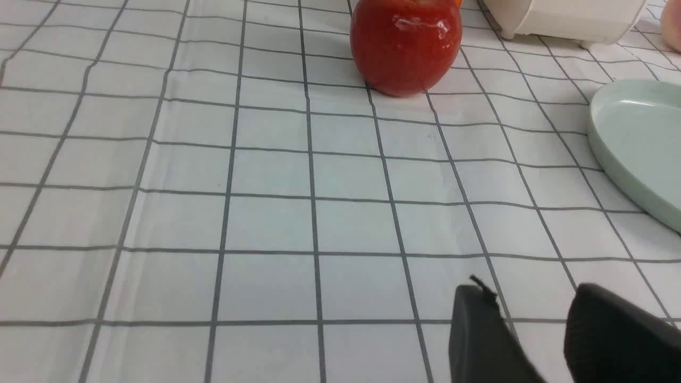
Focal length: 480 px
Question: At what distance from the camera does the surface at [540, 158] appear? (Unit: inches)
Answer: 12.7 in

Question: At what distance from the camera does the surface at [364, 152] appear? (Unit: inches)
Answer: 11.6 in

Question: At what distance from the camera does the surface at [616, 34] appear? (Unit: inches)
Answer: 17.4 in

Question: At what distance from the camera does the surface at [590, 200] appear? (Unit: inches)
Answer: 11.9 in

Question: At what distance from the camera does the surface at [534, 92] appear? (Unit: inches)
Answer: 15.2 in

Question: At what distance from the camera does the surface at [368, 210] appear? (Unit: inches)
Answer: 10.3 in

